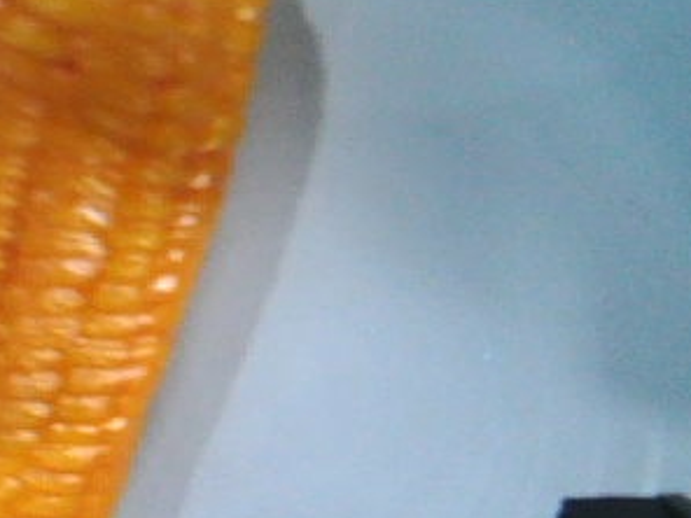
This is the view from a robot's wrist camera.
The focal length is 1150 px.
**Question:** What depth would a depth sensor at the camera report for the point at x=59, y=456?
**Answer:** 148 mm

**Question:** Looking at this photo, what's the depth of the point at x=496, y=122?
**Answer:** 154 mm

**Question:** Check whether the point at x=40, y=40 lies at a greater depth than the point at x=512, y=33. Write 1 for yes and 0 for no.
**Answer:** 0

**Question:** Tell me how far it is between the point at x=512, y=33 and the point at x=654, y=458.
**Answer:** 59 mm

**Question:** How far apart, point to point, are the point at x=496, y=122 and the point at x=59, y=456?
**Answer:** 72 mm

